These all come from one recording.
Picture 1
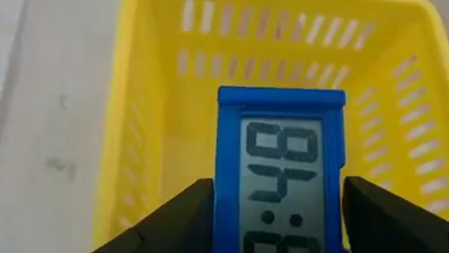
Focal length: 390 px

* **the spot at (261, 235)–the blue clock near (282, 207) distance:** 0.8 cm
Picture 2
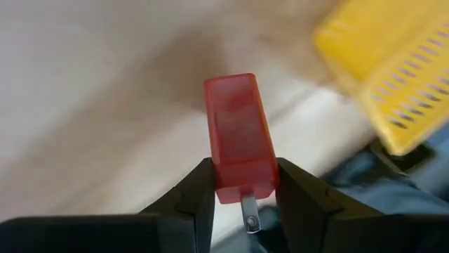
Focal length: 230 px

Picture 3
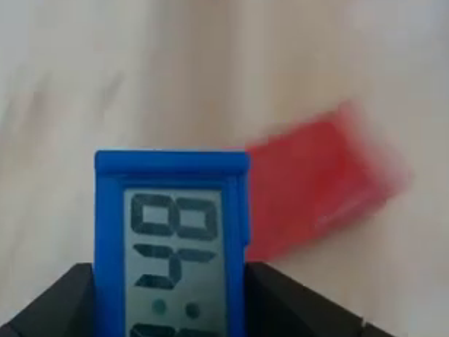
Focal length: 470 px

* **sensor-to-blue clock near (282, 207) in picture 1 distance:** 9.5 cm
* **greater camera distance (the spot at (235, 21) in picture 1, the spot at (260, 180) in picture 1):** The spot at (235, 21) in picture 1
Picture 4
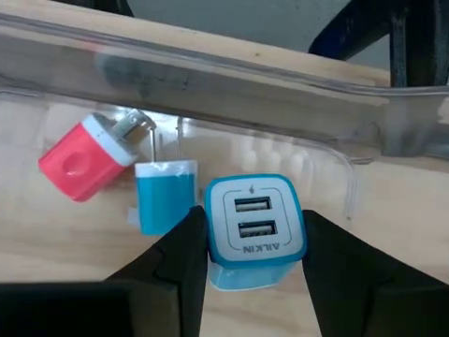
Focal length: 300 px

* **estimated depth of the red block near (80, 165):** 14.0 cm
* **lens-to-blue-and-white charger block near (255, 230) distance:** 9.7 cm
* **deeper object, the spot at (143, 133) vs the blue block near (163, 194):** The spot at (143, 133)
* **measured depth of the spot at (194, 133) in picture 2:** 16.0 cm
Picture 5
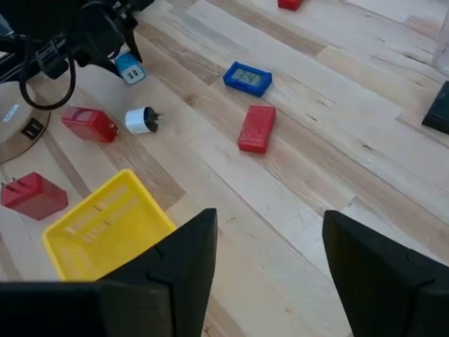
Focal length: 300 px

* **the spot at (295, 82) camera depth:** 42.4 cm
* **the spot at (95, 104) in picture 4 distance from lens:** 17.0 cm
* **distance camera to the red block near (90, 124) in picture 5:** 41.4 cm
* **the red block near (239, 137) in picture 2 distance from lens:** 9.5 cm
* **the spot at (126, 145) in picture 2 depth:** 14.3 cm
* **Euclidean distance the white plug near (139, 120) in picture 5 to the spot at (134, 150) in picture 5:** 4.4 cm
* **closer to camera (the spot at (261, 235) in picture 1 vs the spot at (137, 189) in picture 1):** The spot at (261, 235) in picture 1
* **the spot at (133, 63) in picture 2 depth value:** 11.4 cm
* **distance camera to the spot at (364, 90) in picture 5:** 39.1 cm
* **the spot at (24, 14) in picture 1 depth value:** 18.2 cm
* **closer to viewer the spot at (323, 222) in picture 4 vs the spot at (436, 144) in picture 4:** The spot at (323, 222) in picture 4
